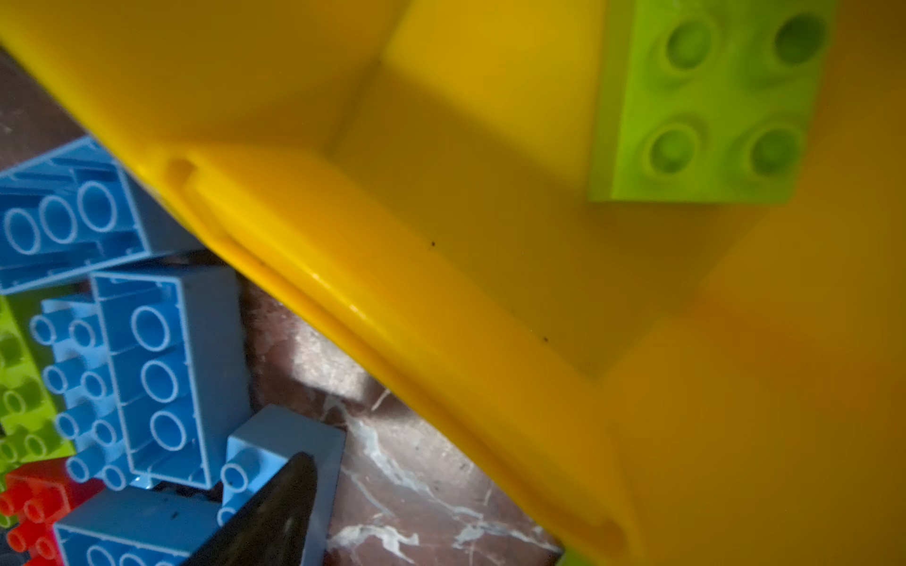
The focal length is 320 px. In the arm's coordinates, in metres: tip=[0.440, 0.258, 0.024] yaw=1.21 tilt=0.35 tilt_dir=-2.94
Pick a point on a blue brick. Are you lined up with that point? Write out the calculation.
Blue brick: at (83, 220)
Where the gripper would land: (451, 438)
Gap right in the picture: about -0.106 m
Gap up in the picture: about 0.067 m
Picture right, in the arm's axes = (cos(yaw), sin(yaw)) = (cos(1.21), sin(1.21)) = (0.353, 0.936)
Picture up, in the arm's axes = (-sin(yaw), cos(yaw)) = (-0.936, 0.353)
Move = gap right * picture right + gap up * picture up = -0.106 * (0.353, 0.936) + 0.067 * (-0.936, 0.353) = (-0.100, -0.076) m
Goal = tip + move = (0.440, 0.258) + (-0.100, -0.076) = (0.340, 0.182) m
Distance to move = sqrt((-0.100)^2 + (-0.076)^2) = 0.126 m
Lined up (within 0.02 m)? 0.126 >= 0.02, so no
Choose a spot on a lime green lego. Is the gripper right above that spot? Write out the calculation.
Lime green lego: at (712, 73)
Where the gripper would land: (451, 438)
Gap right in the picture: about 0.053 m
Gap up in the picture: about 0.093 m
Picture right, in the arm's axes = (cos(yaw), sin(yaw)) = (cos(1.21), sin(1.21)) = (0.353, 0.936)
Picture up, in the arm's axes = (-sin(yaw), cos(yaw)) = (-0.936, 0.353)
Move = gap right * picture right + gap up * picture up = 0.053 * (0.353, 0.936) + 0.093 * (-0.936, 0.353) = (-0.068, 0.082) m
Goal = tip + move = (0.440, 0.258) + (-0.068, 0.082) = (0.372, 0.340) m
Distance to move = sqrt((-0.068)^2 + 0.082^2) = 0.107 m
Lined up (within 0.02 m)? 0.107 >= 0.02, so no
